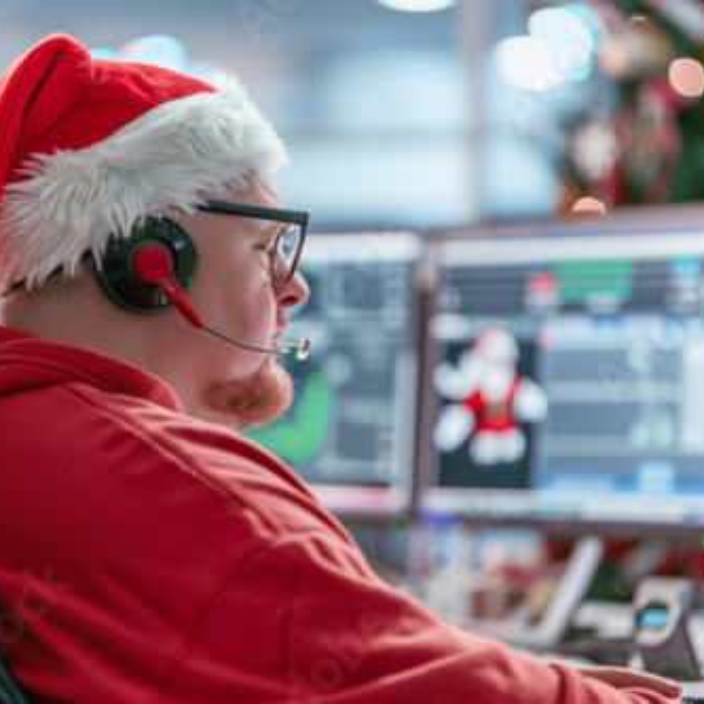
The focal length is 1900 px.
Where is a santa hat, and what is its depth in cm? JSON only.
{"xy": [62, 187], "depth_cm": 148.9}
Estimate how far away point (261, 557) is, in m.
1.231
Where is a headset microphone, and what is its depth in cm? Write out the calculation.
Location: (168, 284)
Edges: (134, 261), (303, 360)
Size in the image = √((303 − 134)² + (360 − 261)²) = 196 px
True size ≈ 15.0 cm
Depth = focal length × true size / size in the image = 1900 × 15.0 / 196 = 145.4 cm
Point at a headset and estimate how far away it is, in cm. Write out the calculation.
Location: (163, 278)
Edges: (108, 244), (303, 358)
Size in the image = √((303 − 108)² + (358 − 244)²) = 226 px
True size ≈ 17.3 cm
Depth = focal length × true size / size in the image = 1900 × 17.3 / 226 = 145.4 cm
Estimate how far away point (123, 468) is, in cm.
127.2
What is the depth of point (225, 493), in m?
1.256
